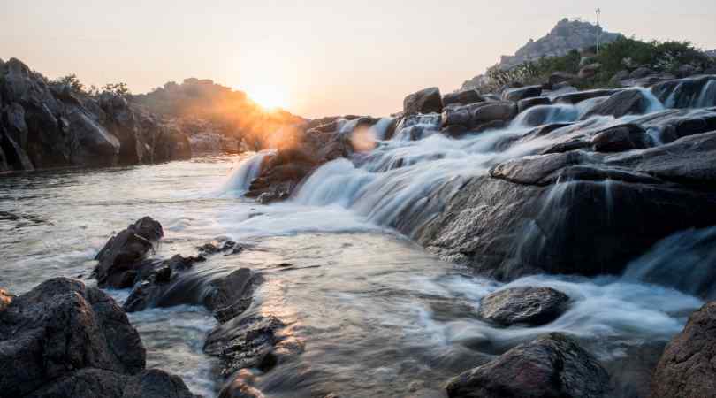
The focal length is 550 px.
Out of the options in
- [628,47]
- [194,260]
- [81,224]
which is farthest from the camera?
[628,47]

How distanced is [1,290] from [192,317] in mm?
2757

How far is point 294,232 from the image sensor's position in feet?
39.6

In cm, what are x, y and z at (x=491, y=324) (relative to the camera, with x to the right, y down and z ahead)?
(140, 132, 577)

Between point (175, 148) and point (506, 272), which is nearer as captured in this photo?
point (506, 272)

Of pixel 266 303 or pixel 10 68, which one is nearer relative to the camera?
pixel 266 303

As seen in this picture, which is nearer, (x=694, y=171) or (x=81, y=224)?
(x=694, y=171)

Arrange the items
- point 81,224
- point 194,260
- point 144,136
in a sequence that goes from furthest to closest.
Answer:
point 144,136, point 81,224, point 194,260

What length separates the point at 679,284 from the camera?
6.43 m

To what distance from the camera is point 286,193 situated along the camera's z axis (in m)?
18.5

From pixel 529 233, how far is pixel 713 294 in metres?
2.35

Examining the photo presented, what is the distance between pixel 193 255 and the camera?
942 cm

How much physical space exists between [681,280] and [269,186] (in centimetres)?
1558

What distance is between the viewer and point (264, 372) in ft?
15.9

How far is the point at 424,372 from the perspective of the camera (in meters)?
4.70

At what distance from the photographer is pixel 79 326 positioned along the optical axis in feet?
12.5

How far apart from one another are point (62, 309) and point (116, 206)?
1515cm

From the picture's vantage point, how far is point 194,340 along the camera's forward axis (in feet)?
19.7

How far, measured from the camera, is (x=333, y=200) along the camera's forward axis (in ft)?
53.0

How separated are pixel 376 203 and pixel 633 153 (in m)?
6.56

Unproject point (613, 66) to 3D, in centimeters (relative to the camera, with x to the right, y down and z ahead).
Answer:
(1660, -860, 3566)

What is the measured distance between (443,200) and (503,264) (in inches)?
128

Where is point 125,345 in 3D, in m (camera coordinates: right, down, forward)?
(-1.92, 1.21, 4.53)
